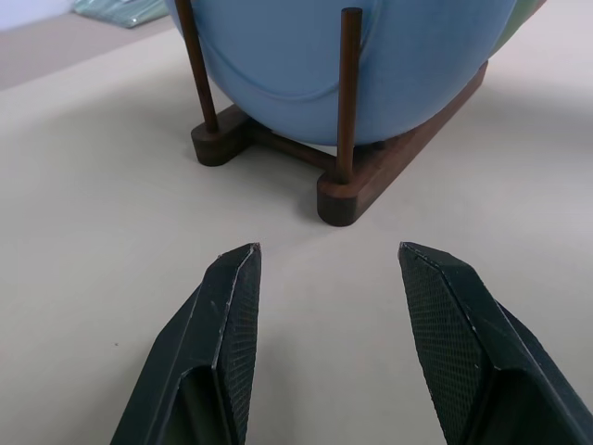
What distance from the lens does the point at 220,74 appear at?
0.201 meters

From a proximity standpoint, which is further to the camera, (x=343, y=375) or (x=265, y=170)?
(x=265, y=170)

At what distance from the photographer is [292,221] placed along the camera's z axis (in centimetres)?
19.6

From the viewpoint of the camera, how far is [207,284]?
0.247 ft

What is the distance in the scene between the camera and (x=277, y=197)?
8.29 inches

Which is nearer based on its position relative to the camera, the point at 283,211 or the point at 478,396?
the point at 478,396

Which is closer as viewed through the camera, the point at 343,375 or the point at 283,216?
the point at 343,375

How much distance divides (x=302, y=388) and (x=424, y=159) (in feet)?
0.540

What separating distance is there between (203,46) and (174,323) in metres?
0.173

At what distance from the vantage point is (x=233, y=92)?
20.5cm

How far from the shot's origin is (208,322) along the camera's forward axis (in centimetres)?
6.7

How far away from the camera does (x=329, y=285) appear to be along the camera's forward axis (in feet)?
0.534

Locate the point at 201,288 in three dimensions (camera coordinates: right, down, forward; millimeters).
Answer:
(-19, 13, 74)

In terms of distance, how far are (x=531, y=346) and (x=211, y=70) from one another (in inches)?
7.83

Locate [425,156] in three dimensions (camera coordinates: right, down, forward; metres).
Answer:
(0.083, -0.044, 0.235)

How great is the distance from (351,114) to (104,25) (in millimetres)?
467

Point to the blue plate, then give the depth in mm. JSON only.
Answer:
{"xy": [287, 51], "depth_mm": 164}

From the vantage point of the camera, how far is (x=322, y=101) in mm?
170
